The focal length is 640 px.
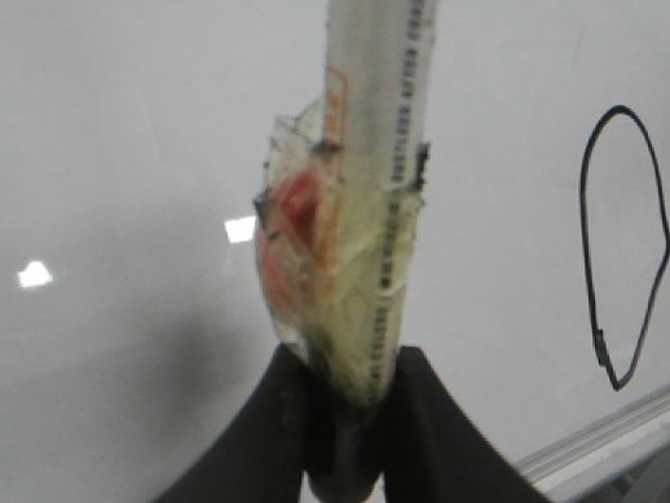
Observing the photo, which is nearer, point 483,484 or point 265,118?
point 483,484

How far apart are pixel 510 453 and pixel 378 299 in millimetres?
126

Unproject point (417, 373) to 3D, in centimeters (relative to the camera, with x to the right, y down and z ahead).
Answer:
(1.3, 1.9, 10.3)

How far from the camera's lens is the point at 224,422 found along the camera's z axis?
15.6 cm

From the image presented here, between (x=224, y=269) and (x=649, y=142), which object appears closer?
(x=224, y=269)

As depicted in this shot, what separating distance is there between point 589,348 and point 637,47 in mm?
112

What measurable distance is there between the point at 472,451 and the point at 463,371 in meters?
0.114

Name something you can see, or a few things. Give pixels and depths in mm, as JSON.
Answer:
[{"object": "marker", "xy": [377, 172], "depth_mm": 90}]

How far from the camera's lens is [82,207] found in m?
0.141

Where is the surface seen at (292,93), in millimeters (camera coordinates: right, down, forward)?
(-11, -41, 164)

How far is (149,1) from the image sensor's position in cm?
14.6

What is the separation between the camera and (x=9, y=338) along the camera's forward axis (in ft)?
0.438

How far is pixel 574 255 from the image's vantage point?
217 mm

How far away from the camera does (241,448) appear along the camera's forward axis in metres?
0.080

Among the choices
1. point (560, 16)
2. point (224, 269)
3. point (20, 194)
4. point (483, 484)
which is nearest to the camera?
point (483, 484)

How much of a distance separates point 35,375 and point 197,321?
0.035m

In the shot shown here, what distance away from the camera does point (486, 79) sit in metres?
0.197

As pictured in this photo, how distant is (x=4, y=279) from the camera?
0.134m
